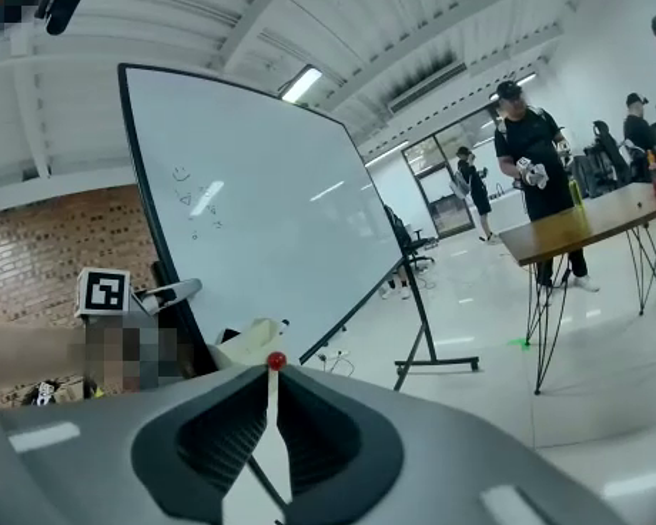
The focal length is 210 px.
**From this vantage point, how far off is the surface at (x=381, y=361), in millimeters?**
1743 millimeters.

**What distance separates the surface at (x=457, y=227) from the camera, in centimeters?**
479.0 centimeters.

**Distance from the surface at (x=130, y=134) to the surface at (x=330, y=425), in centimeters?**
51.3 centimeters.

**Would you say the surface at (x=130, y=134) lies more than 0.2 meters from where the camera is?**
Yes.

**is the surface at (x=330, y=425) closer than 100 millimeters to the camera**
Yes.

